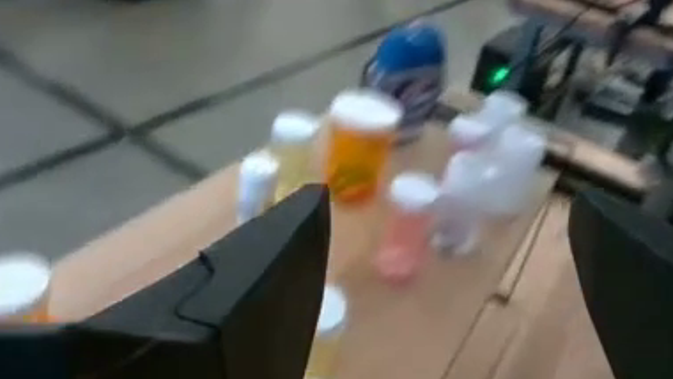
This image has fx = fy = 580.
How far do I shift left or right to line up with the pale yellow bottle at pixel column 296, row 124 (centimetres)? A rough figure will do. Format: JSON Use signs: + is right.

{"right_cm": -8}

Self-check: in my camera frame, up or down to aim at the white cap at pixel column 9, row 280? Format: JSON

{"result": "down"}

Forward distance along the approach axis, fingertips to the pale yellow bottle at pixel column 296, row 124 (centimetres)? A rough figure will do. Format: JSON

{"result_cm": 23}

